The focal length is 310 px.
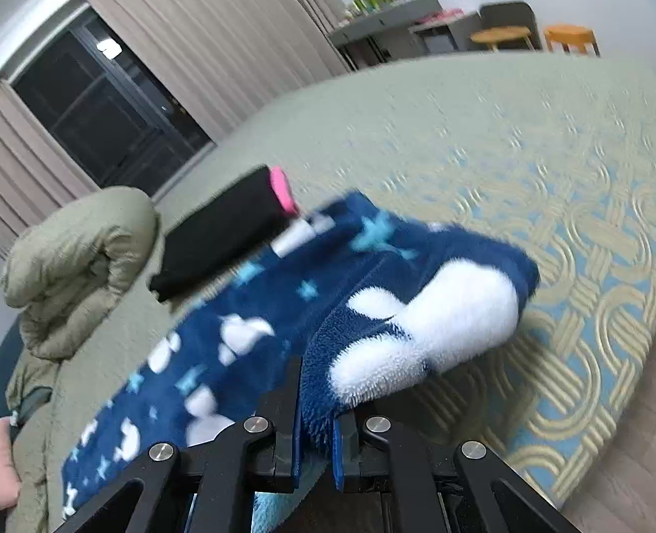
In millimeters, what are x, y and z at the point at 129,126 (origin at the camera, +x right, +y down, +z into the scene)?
(-1537, -1124, 1880)

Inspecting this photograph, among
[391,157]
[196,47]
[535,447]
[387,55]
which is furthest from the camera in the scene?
[387,55]

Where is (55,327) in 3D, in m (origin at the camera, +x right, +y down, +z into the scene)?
(-0.987, 0.204, 0.779)

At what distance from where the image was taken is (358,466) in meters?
0.061

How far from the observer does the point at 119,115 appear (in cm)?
180.1

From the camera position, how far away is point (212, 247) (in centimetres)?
44.8

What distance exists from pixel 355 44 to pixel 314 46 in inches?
14.06

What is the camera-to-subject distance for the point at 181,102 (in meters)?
1.931

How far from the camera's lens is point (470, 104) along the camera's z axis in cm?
41.1

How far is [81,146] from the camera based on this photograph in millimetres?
1734

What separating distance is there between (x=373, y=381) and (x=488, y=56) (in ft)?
2.496

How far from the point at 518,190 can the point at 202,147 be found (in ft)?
8.064

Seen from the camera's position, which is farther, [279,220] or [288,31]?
[288,31]

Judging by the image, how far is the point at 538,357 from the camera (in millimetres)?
162

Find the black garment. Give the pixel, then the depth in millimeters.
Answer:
(220, 234), 452 millimeters

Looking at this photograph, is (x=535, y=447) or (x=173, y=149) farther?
(x=173, y=149)

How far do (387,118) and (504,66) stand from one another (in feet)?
0.923

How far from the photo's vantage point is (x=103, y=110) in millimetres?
1713
